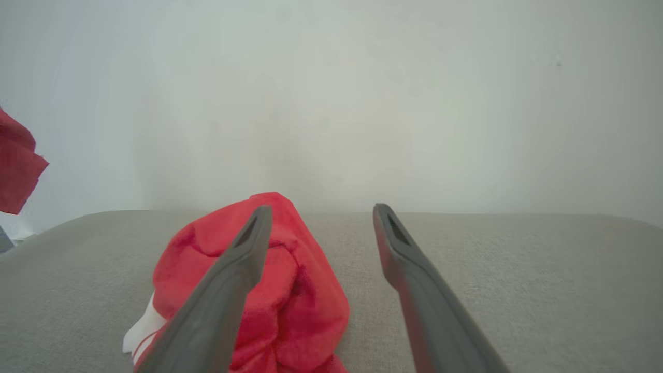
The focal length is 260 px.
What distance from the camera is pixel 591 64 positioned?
1.280 feet

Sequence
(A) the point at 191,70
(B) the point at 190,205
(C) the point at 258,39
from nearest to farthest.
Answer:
(C) the point at 258,39 → (A) the point at 191,70 → (B) the point at 190,205

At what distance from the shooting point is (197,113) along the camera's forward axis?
55.7cm

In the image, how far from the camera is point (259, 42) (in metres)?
0.475

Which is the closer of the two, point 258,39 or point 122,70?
point 258,39

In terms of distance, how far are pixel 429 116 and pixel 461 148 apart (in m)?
0.089

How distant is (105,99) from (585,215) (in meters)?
0.987

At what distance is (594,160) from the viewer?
442mm

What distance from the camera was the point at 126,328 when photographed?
22.7cm

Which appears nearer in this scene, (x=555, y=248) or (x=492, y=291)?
(x=492, y=291)

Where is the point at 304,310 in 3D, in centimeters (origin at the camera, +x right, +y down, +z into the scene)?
(-1.9, 6.9, 16.9)

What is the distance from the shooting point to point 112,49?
534 mm

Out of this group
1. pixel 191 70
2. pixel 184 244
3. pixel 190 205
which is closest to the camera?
pixel 184 244

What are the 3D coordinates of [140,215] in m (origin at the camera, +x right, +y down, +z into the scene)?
(-0.363, 0.017, 0.470)

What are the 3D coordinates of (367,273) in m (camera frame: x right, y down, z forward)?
(0.036, 0.070, 0.267)

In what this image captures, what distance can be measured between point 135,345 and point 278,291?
0.505 ft

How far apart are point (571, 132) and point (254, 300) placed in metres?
0.575

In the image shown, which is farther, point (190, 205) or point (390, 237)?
point (190, 205)

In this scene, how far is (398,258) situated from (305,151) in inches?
19.16

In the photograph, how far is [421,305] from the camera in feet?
0.223

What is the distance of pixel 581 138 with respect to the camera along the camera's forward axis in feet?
1.422

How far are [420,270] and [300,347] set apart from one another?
0.118 m

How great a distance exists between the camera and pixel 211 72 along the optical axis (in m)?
0.515
